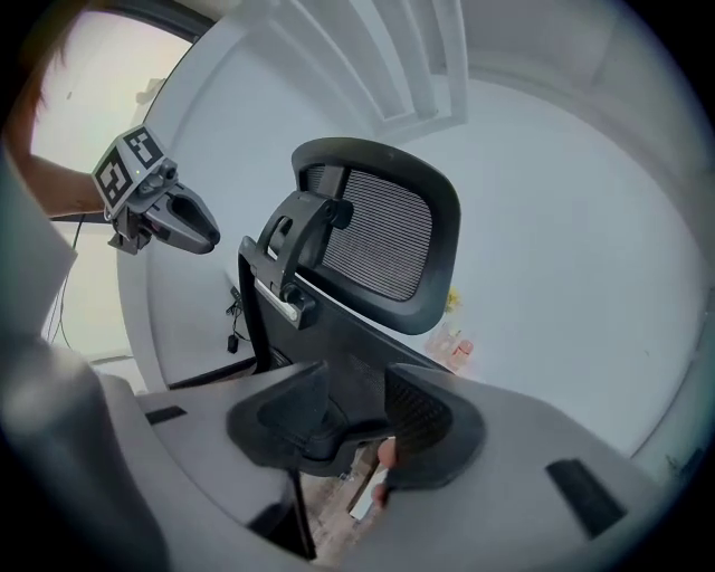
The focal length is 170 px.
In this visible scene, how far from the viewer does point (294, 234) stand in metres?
0.156

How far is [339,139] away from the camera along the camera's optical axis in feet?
0.494

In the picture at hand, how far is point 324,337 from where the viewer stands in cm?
20.1

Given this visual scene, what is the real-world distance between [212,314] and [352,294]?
2.591 ft

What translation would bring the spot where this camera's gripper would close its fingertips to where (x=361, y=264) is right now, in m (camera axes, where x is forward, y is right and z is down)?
(0.094, 0.010, -0.077)

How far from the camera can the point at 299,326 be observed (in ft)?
0.574

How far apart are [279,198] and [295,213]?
664mm

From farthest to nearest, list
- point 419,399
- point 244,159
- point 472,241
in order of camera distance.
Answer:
point 472,241, point 244,159, point 419,399

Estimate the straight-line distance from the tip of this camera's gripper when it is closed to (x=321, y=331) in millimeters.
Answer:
101

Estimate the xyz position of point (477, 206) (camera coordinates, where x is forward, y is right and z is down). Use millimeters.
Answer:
(649, 553, -362)

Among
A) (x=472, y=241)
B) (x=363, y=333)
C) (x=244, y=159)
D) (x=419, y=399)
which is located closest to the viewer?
(x=419, y=399)

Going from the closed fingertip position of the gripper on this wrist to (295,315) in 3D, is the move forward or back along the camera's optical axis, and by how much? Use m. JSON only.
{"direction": "forward", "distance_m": 0.066}

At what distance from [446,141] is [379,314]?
1.044 metres

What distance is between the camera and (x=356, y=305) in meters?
0.197

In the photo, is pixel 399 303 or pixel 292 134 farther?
pixel 292 134

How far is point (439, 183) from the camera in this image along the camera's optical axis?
0.451 feet

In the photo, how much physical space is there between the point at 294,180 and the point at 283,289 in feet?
2.452

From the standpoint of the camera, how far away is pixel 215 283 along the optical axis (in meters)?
0.587

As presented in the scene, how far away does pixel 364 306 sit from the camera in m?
0.195

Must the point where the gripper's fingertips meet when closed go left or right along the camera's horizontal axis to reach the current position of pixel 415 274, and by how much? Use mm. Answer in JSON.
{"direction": "right", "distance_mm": 71}

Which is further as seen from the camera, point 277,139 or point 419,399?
point 277,139

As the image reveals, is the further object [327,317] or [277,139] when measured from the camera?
[277,139]

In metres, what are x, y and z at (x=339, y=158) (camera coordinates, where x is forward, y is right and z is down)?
(0.162, -0.022, -0.140)

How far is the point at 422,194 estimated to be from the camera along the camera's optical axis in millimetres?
150

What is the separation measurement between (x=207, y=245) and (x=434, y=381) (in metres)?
0.319

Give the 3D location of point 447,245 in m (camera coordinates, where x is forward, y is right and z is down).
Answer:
(0.171, 0.098, -0.043)

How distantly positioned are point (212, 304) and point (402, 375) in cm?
85.1
